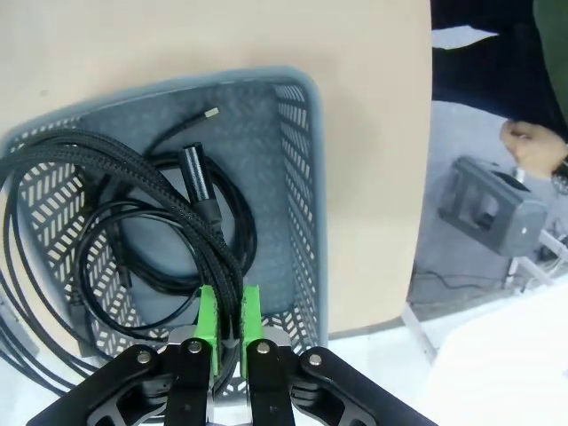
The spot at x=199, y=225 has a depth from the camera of 0.128m.
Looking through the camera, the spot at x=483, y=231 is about 1.179m away.
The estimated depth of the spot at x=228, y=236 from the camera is 0.345m.
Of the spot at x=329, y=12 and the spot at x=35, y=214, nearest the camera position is the spot at x=35, y=214.
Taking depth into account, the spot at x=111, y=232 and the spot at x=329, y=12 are 0.312m apart.
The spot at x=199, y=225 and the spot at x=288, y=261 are 0.252m apart.
